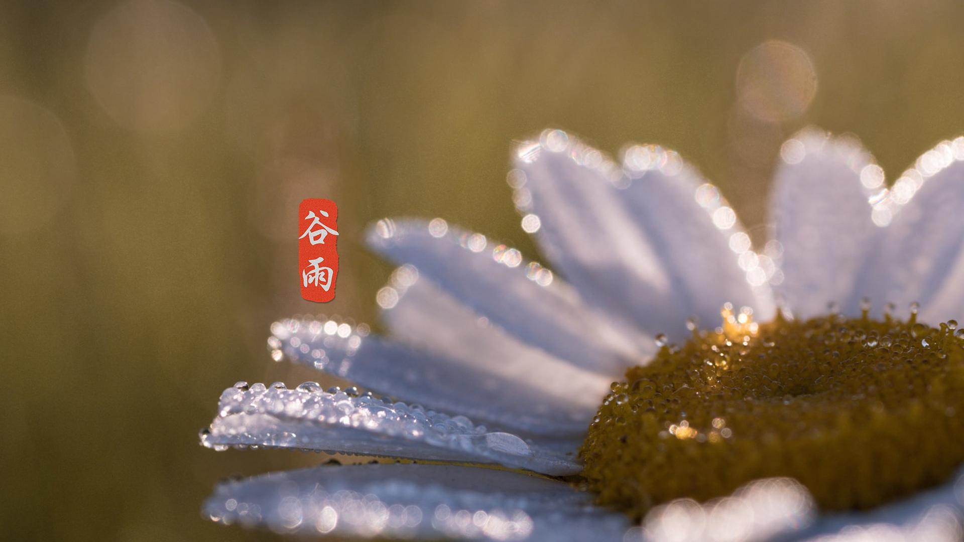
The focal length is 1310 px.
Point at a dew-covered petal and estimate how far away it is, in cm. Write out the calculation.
Location: (412, 505)
Endpoints: (210, 497), (626, 523)
Span in pixels = √((626 - 210)² + (523 - 497)²) = 417 px
Actual span ≈ 1.8 cm
Distance from the camera = focal length · actual span / span in pixels = 1310 · 1.8 / 417 = 5.7 cm
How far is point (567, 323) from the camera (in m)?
0.078
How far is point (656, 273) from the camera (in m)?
0.079
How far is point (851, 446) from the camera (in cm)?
5.9
